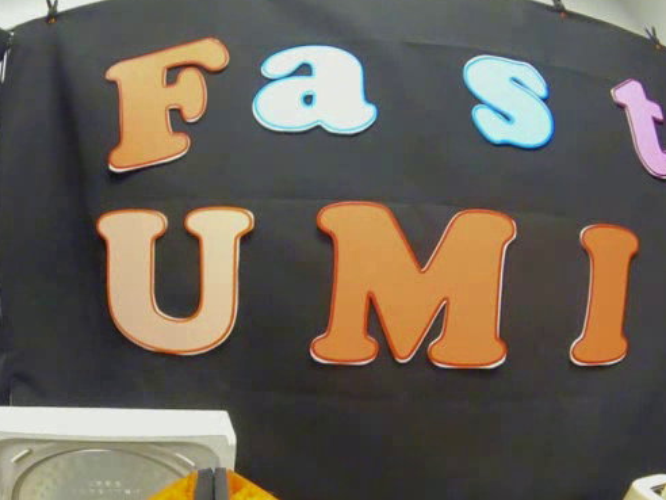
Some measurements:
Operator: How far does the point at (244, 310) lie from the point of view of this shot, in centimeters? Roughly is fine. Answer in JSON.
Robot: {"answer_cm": 77}
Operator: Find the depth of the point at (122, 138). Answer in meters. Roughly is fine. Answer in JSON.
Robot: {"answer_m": 0.84}
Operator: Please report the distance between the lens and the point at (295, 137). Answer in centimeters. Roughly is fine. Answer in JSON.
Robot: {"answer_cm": 81}
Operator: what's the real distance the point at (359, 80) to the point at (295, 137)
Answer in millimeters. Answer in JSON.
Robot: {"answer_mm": 194}
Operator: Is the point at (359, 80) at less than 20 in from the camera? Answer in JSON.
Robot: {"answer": false}
